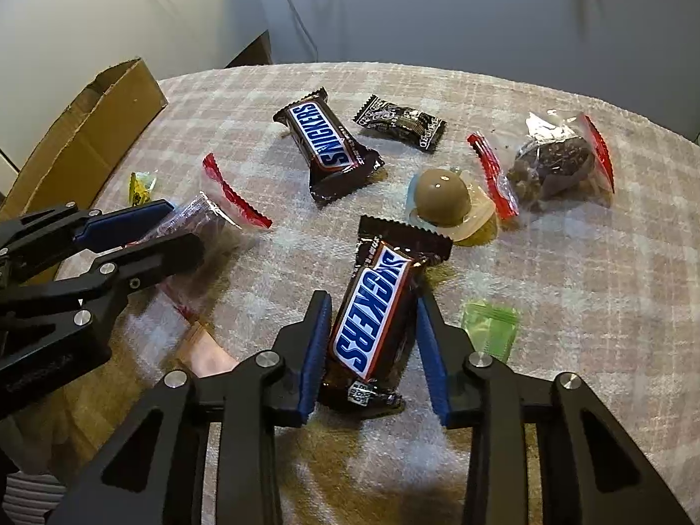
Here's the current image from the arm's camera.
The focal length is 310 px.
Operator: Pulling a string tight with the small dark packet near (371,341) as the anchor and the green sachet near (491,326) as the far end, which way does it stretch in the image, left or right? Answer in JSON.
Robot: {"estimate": "right"}
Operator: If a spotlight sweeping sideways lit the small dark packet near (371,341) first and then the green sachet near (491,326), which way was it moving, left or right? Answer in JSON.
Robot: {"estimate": "right"}
